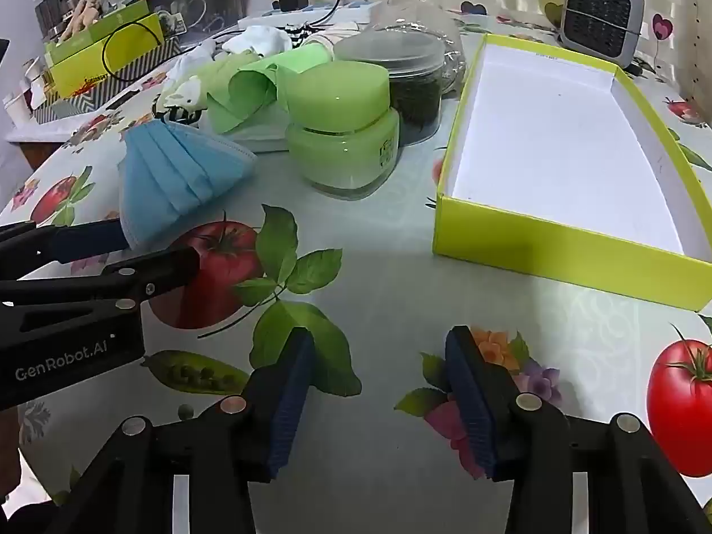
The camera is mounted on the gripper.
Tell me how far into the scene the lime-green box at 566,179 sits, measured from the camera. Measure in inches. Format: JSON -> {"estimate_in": 7.4}
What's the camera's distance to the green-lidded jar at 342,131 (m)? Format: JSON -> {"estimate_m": 0.152}
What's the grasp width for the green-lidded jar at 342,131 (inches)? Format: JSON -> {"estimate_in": 2.3}
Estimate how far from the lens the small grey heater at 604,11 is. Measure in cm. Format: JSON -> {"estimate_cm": 30.6}
